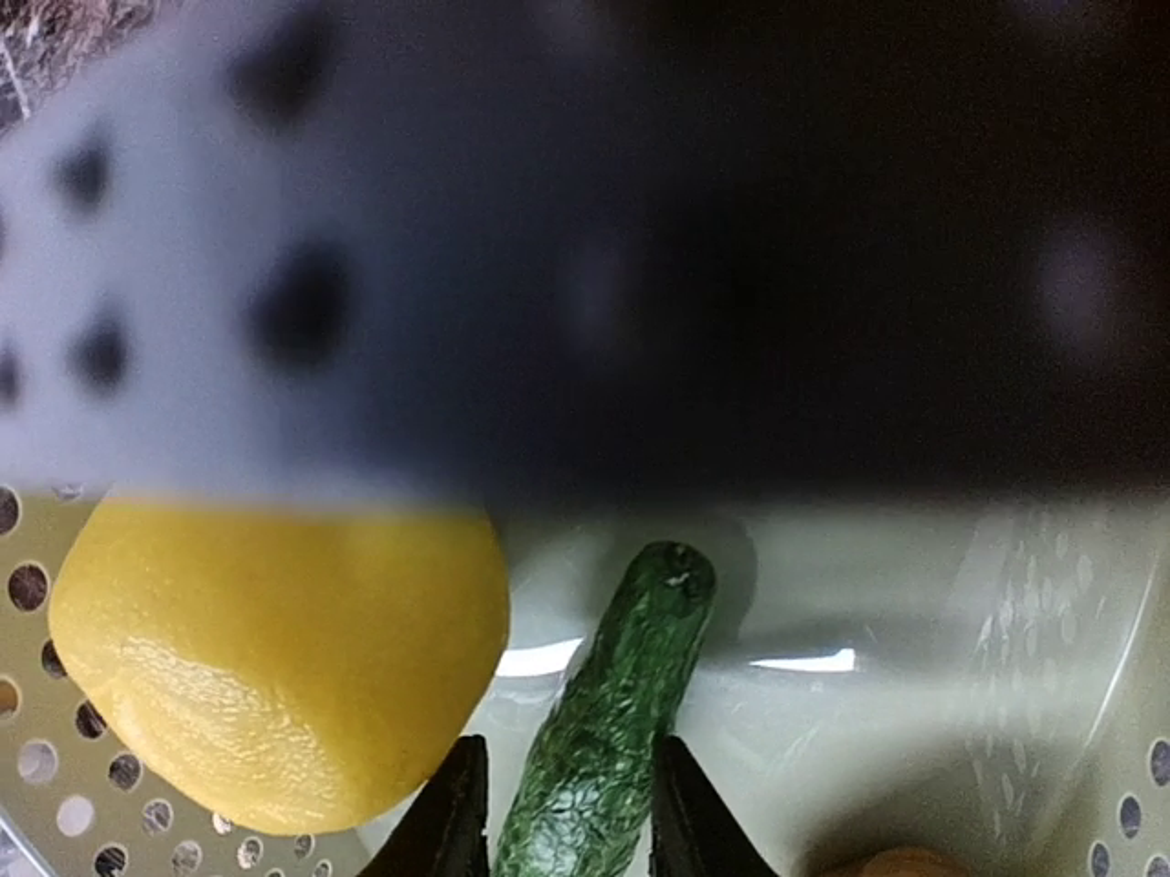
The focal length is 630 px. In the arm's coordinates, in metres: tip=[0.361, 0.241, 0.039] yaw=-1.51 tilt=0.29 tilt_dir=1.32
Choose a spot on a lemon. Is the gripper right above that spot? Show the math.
Lemon: pixel (273, 658)
Spot straight below the gripper: (570, 757)
Offset right in the picture ≈ -0.032 m
Offset up in the picture ≈ 0.031 m
Picture right, in the arm's axes = (cos(yaw), sin(yaw)) = (cos(-1.51), sin(-1.51)) = (0.061, -0.998)
Picture up, in the arm's axes = (-sin(yaw), cos(yaw)) = (0.998, 0.061)
Move = offset right × picture right + offset up × picture up = -0.032 × (0.061, -0.998) + 0.031 × (0.998, 0.061) = (0.029, 0.034) m
Target = tip + move = (0.361, 0.241) + (0.029, 0.034) = (0.390, 0.275) m
Distance to move = √(0.029² + 0.034²) = 0.045 m
Lined up (within 0.02 m)? 0.045 ≥ 0.02, so no
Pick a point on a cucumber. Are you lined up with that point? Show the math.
Cucumber: pixel (604, 715)
Spot straight below the gripper: (570, 757)
Offset right in the picture ≈ 0.005 m
Offset up in the picture ≈ 0.010 m
Picture right, in the arm's axes = (cos(yaw), sin(yaw)) = (cos(-1.51), sin(-1.51)) = (0.061, -0.998)
Picture up, in the arm's axes = (-sin(yaw), cos(yaw)) = (0.998, 0.061)
Move = offset right × picture right + offset up × picture up = 0.005 × (0.061, -0.998) + 0.010 × (0.998, 0.061) = (0.010, -0.004) m
Target = tip + move = (0.361, 0.241) + (0.010, -0.004) = (0.371, 0.237) m
Distance to move = √(0.010² + (-0.004)²) = 0.011 m
Lined up (within 0.02 m)? 0.011 < 0.02, so yes
